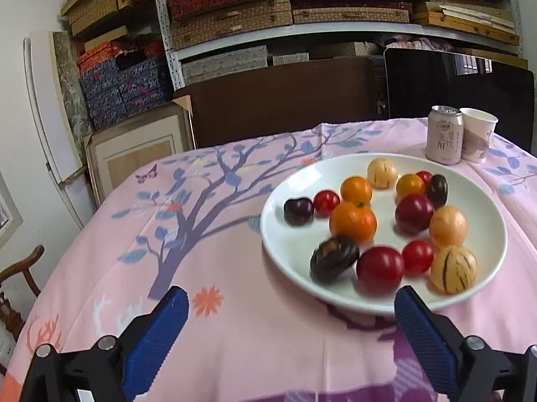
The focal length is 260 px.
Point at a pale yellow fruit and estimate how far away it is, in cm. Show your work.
Location: (382, 173)
Opposite edges: (382, 157), (382, 189)
Span in the image = 189 - 157 = 32 px
Real span ≈ 4.0 cm
Depth = focal length × real span / span in the image = 260 × 4.0 / 32 = 32.5 cm
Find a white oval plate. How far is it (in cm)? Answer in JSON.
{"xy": [290, 247], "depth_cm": 24.8}
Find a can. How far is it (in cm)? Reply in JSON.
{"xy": [445, 120], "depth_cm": 33.2}
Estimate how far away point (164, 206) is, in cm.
38.0
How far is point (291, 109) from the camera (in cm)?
105.1
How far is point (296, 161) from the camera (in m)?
0.428
